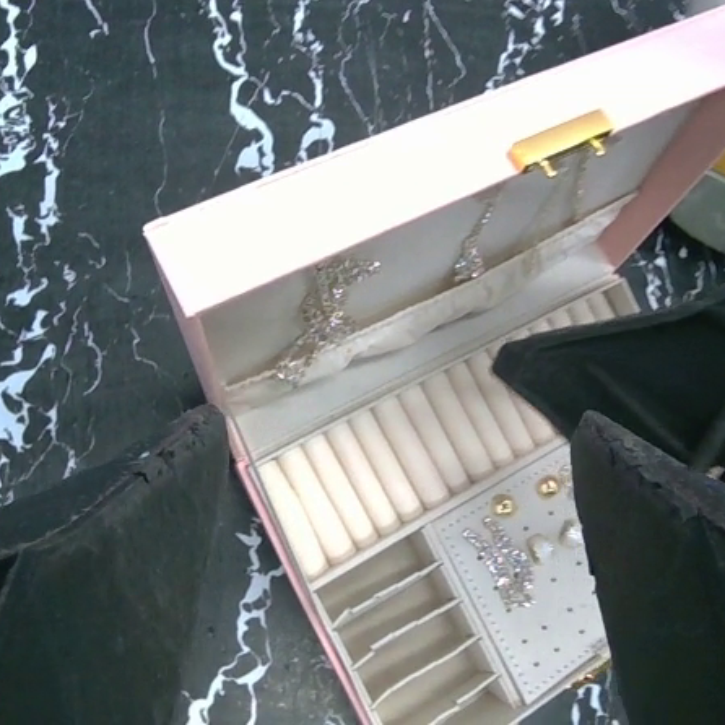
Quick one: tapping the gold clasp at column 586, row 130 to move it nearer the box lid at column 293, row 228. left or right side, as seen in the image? Right.
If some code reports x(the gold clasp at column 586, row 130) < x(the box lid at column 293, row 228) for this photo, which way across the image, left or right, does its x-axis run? Left.
